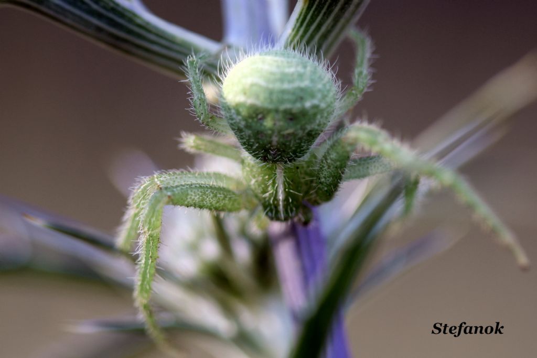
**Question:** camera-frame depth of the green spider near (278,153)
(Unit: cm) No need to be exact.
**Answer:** 3 cm.

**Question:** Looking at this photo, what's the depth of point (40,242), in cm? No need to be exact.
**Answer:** 4 cm.

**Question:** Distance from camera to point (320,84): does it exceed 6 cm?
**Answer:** No.

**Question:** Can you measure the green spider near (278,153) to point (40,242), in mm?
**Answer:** 13 mm.

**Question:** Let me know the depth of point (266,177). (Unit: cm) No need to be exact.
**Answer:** 4 cm.

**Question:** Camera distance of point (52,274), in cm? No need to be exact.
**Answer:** 4 cm.

